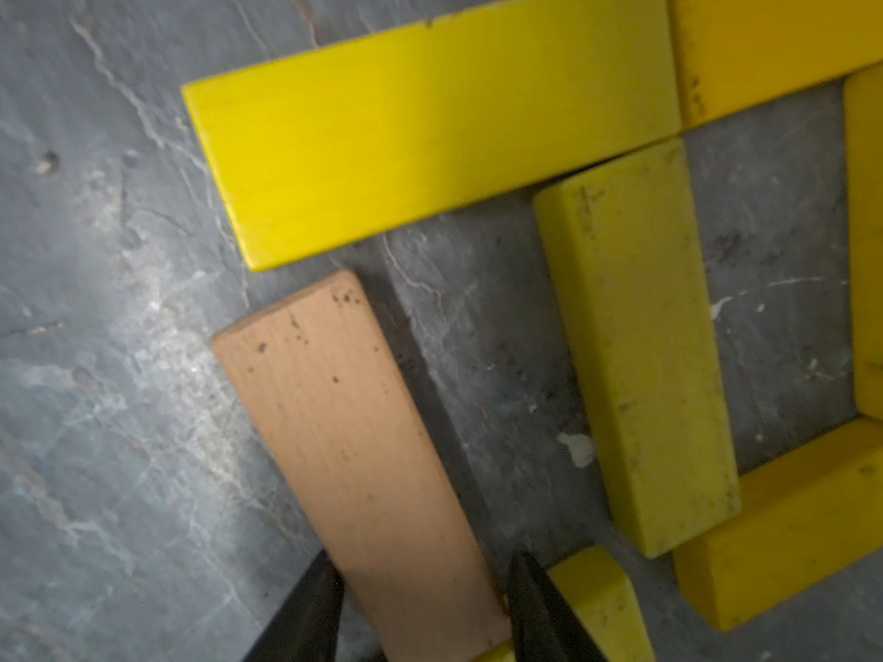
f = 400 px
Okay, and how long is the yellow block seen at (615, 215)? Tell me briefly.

The overall length of the yellow block seen at (615, 215) works out to 83 millimeters.

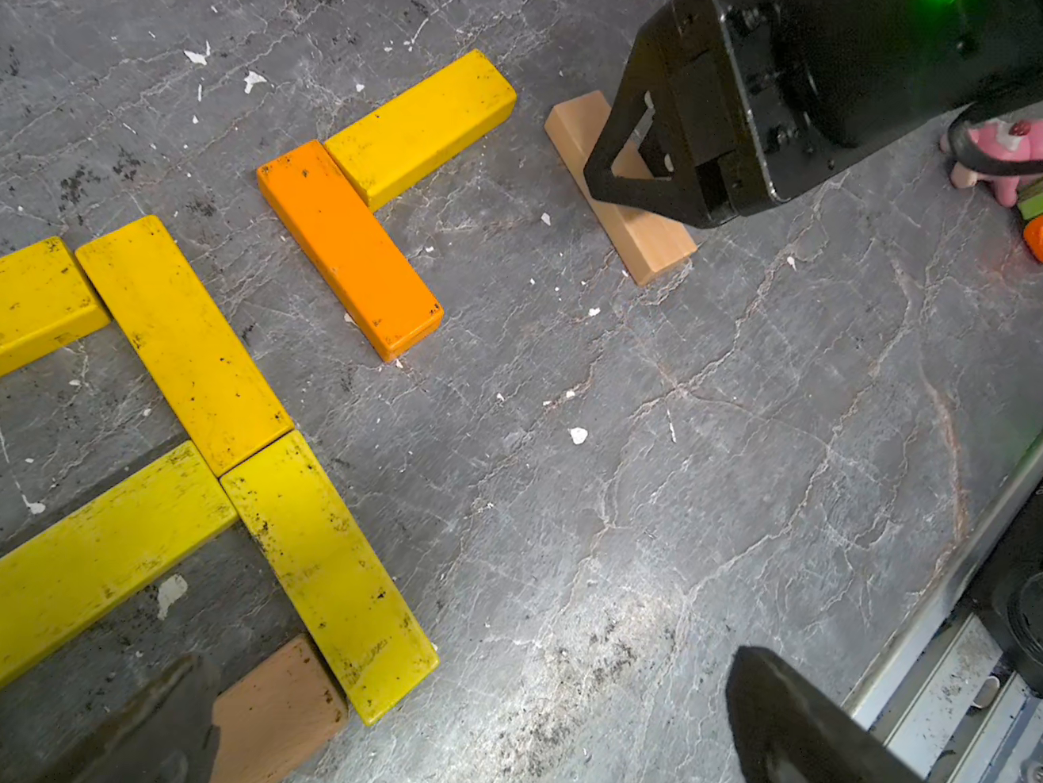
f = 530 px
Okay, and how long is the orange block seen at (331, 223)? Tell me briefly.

The overall length of the orange block seen at (331, 223) works out to 88 millimeters.

